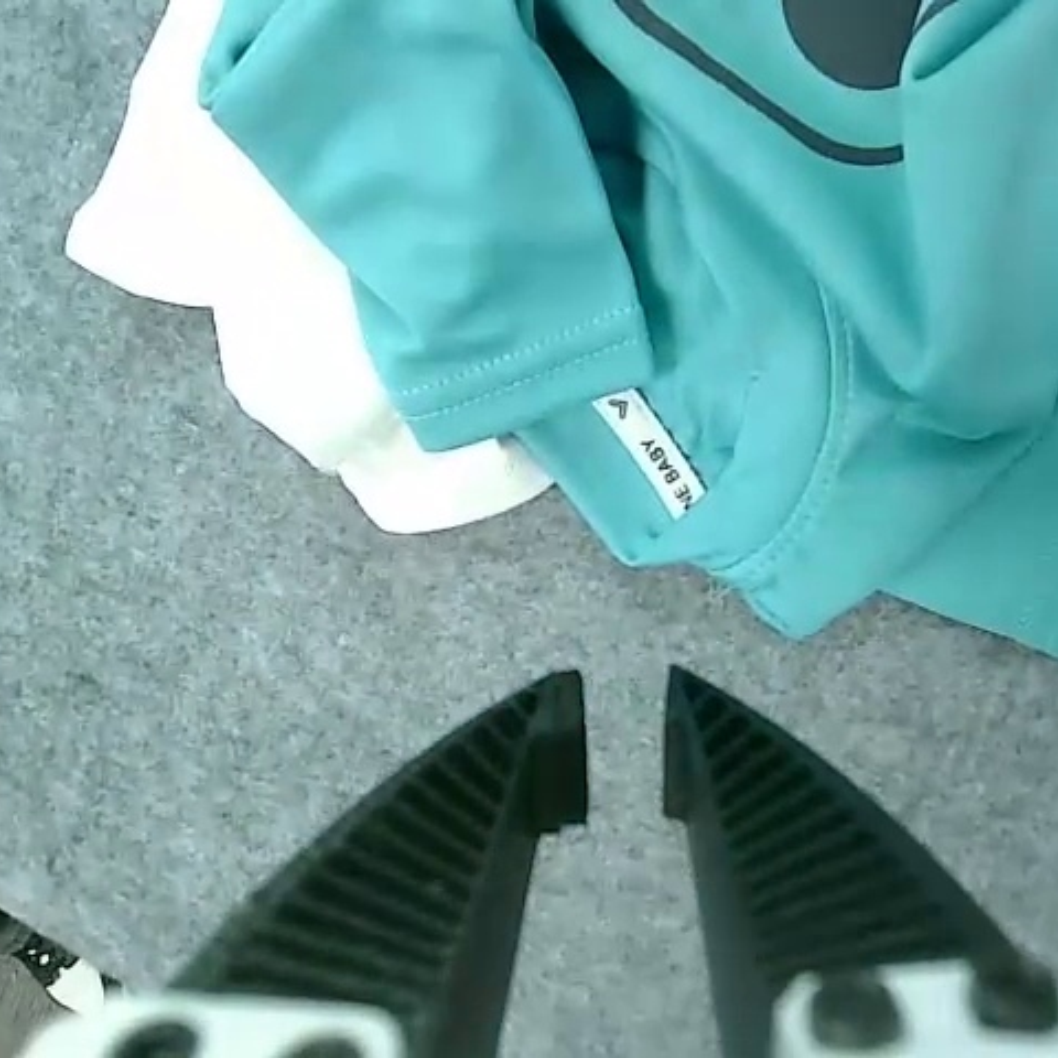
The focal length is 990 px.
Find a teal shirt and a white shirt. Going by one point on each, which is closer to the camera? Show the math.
Teal shirt: at (933, 333), depth ≈ 19.7 cm
White shirt: at (228, 265), depth ≈ 22.8 cm
Comparison: 19.7 < 22.8
Closer: teal shirt
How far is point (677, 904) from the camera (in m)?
0.252
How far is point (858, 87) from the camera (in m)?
0.197
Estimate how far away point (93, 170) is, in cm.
26.8
